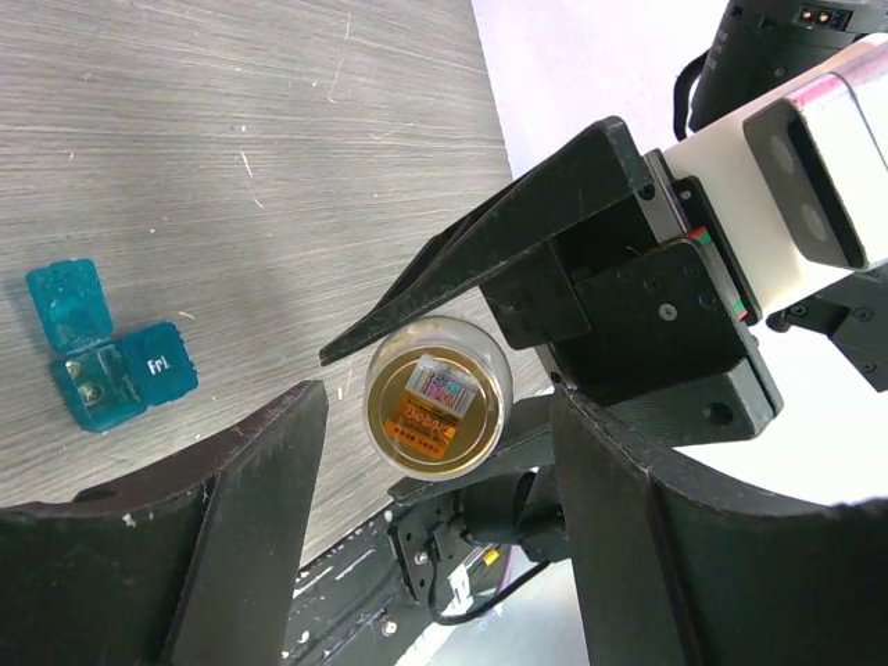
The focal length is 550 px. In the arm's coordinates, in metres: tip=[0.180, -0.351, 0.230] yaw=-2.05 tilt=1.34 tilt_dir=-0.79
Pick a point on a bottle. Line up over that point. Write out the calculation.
Bottle: at (437, 407)
Spot straight below the gripper: (429, 397)
Gap right in the picture ≈ 0.002 m
Gap up in the picture ≈ -0.002 m
Picture right, in the arm's axes = (cos(yaw), sin(yaw)) = (cos(-2.05), sin(-2.05)) = (-0.461, -0.887)
Picture up, in the arm's axes = (-sin(yaw), cos(yaw)) = (0.887, -0.461)
Move = gap right × picture right + gap up × picture up = 0.002 × (-0.461, -0.887) + (-0.002) × (0.887, -0.461) = (-0.003, -0.001) m
Goal = tip + move = (0.180, -0.351) + (-0.003, -0.001) = (0.177, -0.352) m
Distance to move = √((-0.003)² + (-0.001)²) = 0.003 m
Lined up to begin with (within 0.02 m)? 0.003 < 0.02, so yes
